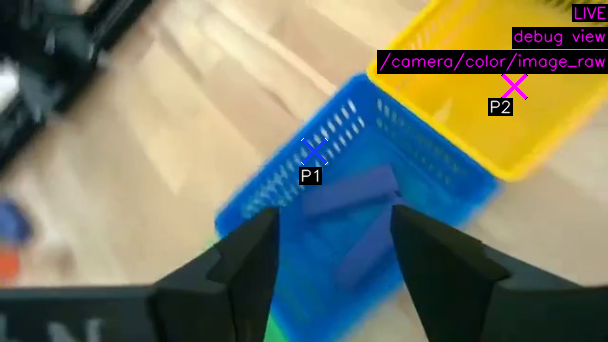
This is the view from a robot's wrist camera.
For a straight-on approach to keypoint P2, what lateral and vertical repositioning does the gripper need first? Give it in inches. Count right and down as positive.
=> [6, -1]
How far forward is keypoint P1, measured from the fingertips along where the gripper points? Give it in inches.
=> 5
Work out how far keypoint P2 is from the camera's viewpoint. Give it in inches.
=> 9
